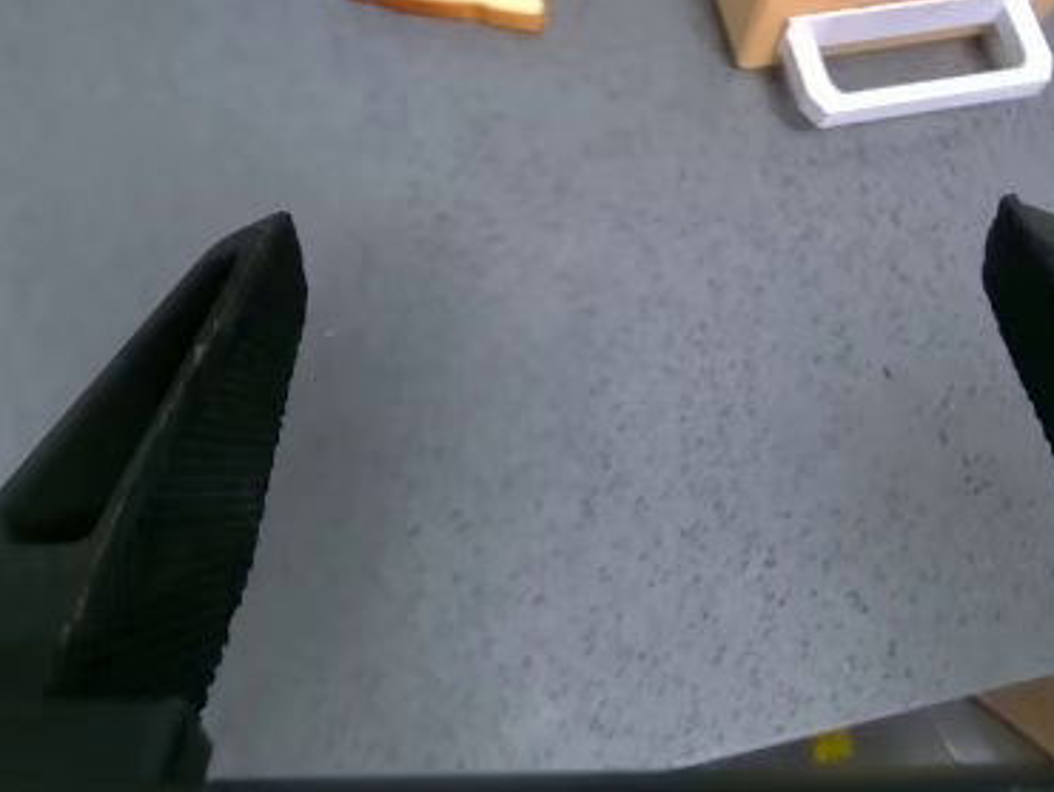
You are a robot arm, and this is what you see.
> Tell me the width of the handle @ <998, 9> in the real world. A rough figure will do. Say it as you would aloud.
seven centimetres
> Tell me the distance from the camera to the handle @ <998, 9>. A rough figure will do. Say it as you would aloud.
fifty-three centimetres
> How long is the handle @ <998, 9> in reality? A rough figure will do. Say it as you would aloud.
fifteen centimetres
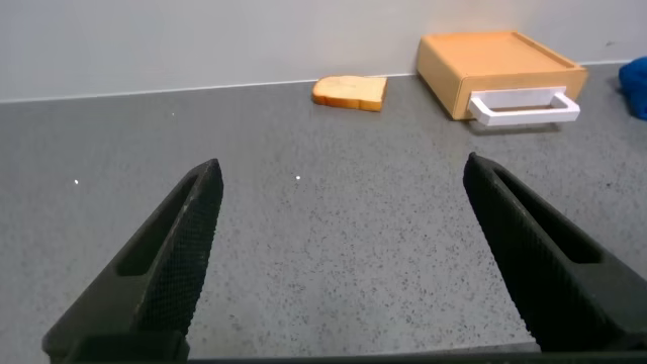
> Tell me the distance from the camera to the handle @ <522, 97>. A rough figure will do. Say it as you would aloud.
fifty-one centimetres
